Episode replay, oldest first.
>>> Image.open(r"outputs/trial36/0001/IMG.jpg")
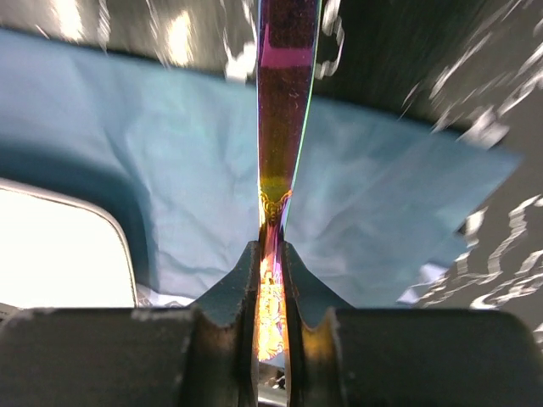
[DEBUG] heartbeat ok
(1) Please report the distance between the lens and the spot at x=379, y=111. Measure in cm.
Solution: 16.4 centimetres
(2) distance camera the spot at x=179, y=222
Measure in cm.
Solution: 23.6 centimetres
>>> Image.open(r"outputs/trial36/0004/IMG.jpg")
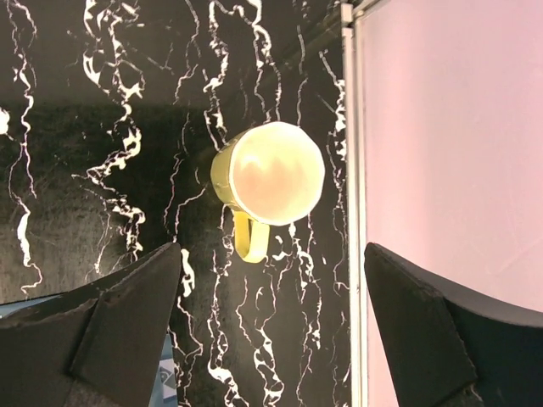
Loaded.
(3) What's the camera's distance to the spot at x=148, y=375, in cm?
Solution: 11.1 centimetres
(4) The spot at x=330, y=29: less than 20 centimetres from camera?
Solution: no
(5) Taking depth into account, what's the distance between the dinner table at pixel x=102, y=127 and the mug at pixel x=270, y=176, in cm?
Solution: 16.9 centimetres
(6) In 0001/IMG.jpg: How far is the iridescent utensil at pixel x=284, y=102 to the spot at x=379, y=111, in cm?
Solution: 7.1 centimetres
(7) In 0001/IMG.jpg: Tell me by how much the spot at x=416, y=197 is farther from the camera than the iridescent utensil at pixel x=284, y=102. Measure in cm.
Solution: 7.5 centimetres
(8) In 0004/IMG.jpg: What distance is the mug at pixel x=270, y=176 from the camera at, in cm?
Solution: 34.1 centimetres
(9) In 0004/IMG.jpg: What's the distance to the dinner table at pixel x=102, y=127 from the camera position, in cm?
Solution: 31.7 centimetres
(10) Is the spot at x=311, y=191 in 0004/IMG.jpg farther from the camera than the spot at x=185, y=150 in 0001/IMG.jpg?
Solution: yes
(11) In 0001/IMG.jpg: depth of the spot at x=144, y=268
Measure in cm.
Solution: 27.8 centimetres
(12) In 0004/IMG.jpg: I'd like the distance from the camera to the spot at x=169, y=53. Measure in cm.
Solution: 33.4 centimetres
